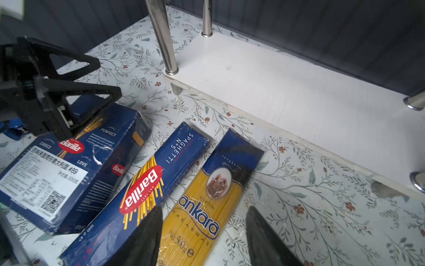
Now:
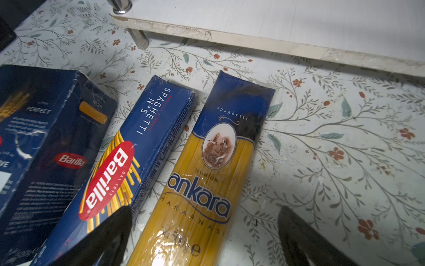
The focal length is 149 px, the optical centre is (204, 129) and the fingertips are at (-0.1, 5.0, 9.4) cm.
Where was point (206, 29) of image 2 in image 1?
[225, 102]
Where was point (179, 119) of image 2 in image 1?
[195, 158]
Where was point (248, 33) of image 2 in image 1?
[251, 113]
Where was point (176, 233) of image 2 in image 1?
[179, 238]
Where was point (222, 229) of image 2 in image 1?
[210, 243]
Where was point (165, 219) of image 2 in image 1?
[173, 226]
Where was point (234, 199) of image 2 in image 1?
[222, 224]
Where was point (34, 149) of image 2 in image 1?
[104, 159]
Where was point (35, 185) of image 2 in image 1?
[98, 182]
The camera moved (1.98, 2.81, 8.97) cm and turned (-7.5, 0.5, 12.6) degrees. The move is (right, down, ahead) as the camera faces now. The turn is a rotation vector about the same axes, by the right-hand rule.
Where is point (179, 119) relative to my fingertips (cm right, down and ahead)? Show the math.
In image 1: (195, 158)
Lens distortion: small, but non-square pixels can throw off triangulation
Depth by eye ≈ 19.2 cm
Right of the camera = (x - centre x) · depth / focal length = (179 - 204) · 19.2 / 149 = -3.2 cm
Down from the camera = (y - centre y) · depth / focal length = (119 - 129) · 19.2 / 149 = -1.3 cm
Offset = (right, down, depth) - fingertips = (-3.2, -1.3, 19.2) - (-0.1, 5.0, 9.4) = (-3.1, -6.3, 9.8) cm
Is that point where the fingertips would close? no
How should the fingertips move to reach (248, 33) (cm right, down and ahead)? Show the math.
In image 1: (251, 113)
Lens distortion: small, but non-square pixels can throw off triangulation
Depth by eye ≈ 18.4 cm
Right of the camera ≈ 5.4 cm
Down from the camera ≈ -11.2 cm
Offset = (right, down, depth) - fingertips = (5.4, -11.2, 18.4) - (-0.1, 5.0, 9.4) = (5.5, -16.2, 9.0) cm
Is that point where the fingertips would close? no
